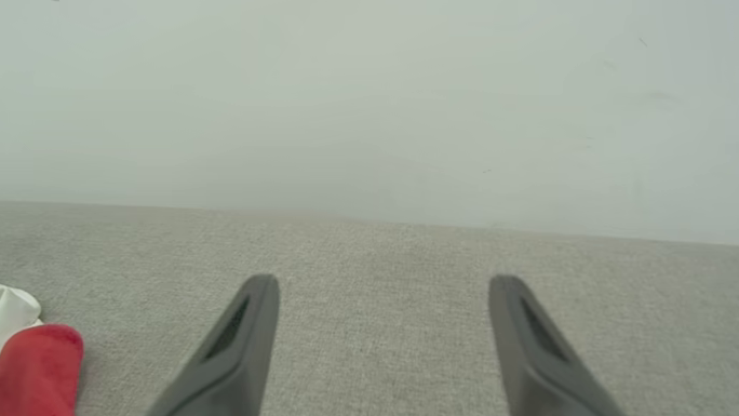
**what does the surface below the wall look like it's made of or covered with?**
some kind of woven fabric

**What's the depth of the point at (232, 118) in this frame? Use inches. Answer in JSON.**
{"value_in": 24.3}

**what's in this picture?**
a gripper's two fingers over a mostly empty grey surface by a pale wall, with a bit of a red and white item at the left edge.

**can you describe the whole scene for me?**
a grey, fabric-like surface runs up to a plain pale wall with a few faint marks on it. two dark grey gripper fingers poke in from the bottom, with nothing between them. at the lower left edge there's part of something soft-looking in red and white.

